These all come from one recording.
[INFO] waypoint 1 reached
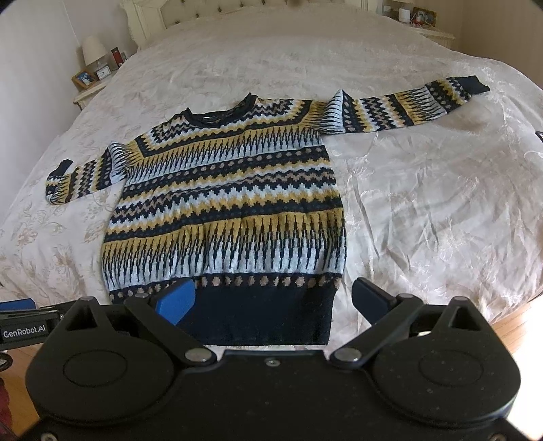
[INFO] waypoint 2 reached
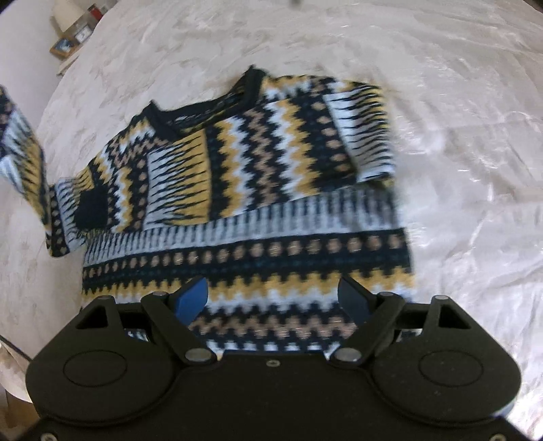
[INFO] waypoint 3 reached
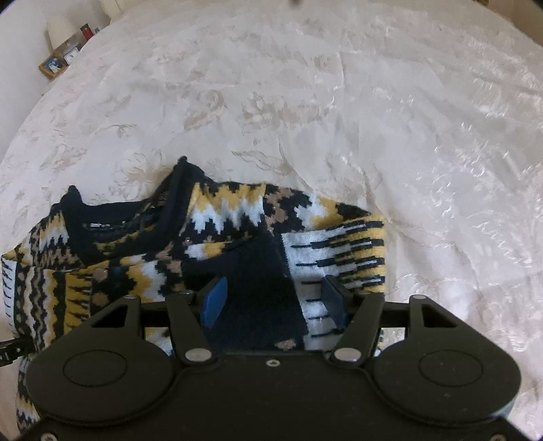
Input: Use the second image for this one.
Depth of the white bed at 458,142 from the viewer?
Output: 21.5 cm
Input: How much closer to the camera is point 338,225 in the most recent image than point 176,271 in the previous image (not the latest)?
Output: 8.8 cm
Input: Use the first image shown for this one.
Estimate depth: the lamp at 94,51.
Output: 116.9 cm
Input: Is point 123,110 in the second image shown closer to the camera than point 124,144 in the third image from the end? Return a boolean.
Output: True
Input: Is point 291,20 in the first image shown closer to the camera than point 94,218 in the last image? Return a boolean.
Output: False
